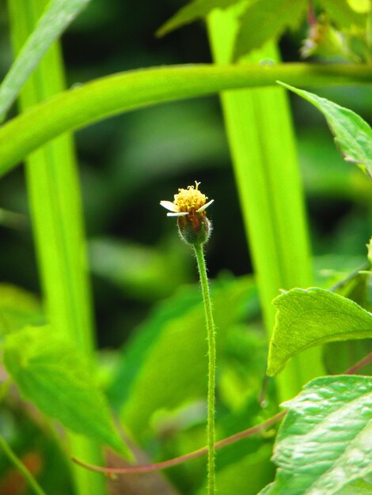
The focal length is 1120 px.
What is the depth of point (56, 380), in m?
0.25
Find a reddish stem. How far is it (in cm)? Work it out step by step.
Location: (186, 455)
Endpoints: (77, 463), (284, 414)
Apparent size = √((284 − 77)² + (463 − 414)²) = 213 px
Actual size ≈ 4.3 cm
Depth = focal length × actual size ÷ apparent size = 1120 × 4.3 ÷ 213 = 22.6 cm
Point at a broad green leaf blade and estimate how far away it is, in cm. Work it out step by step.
Location: (267, 189)
Endpoints: (232, 9), (301, 385)
Apparent size = √((301 − 232)² + (385 − 9)²) = 382 px
Actual size ≈ 10.8 cm
Depth = focal length × actual size ÷ apparent size = 1120 × 10.8 ÷ 382 = 31.7 cm
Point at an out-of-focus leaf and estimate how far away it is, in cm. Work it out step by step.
Location: (176, 351)
Endpoints: (122, 416), (242, 278)
Apparent size = √((242 − 122)² + (416 − 278)²) = 183 px
Actual size ≈ 5.3 cm
Depth = focal length × actual size ÷ apparent size = 1120 × 5.3 ÷ 183 = 32.4 cm
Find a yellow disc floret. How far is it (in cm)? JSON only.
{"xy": [189, 199], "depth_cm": 19.9}
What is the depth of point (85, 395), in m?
0.25
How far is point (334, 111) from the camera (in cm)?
18.9
